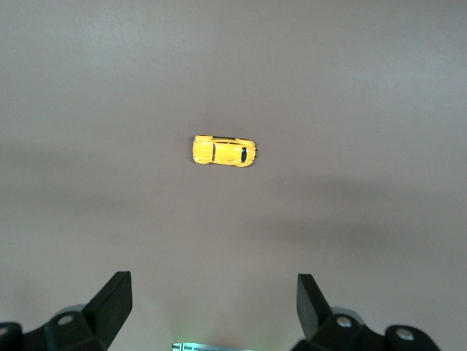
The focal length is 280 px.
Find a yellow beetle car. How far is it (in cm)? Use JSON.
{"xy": [221, 150], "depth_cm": 45.8}
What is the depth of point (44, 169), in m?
0.508
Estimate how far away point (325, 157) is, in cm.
49.0
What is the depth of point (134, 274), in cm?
56.0
